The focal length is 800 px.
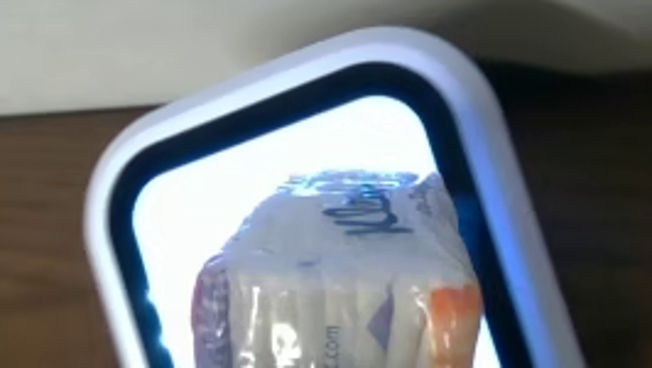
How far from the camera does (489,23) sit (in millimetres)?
214

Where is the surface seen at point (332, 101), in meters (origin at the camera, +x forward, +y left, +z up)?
(0.152, -0.001, 0.015)

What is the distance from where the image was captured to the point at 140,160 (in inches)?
6.38

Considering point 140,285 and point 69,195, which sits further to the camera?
point 69,195

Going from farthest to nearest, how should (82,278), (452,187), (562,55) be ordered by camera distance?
(82,278), (562,55), (452,187)

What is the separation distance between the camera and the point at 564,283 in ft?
0.696

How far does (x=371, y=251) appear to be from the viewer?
0.071 metres

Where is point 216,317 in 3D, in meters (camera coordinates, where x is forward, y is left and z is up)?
(0.067, 0.009, -0.011)

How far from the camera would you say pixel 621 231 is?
0.212 metres

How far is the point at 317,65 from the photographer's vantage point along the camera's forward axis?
0.154 metres

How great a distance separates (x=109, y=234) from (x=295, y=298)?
4.18 inches

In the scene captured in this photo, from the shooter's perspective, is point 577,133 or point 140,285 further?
point 577,133

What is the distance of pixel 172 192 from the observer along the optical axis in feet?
0.524

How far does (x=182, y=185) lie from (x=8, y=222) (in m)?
0.160

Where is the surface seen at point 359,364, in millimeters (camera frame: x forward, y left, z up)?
(66, -3, -15)

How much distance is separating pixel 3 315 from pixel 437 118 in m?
0.196

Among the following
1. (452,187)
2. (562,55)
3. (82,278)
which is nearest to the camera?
(452,187)

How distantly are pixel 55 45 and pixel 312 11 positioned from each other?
0.292ft

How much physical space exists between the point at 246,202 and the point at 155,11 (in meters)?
0.094

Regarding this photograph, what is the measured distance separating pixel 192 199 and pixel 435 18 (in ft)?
0.300

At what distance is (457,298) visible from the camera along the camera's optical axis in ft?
0.216

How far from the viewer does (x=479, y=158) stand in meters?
0.145

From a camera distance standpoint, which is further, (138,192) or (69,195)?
(69,195)
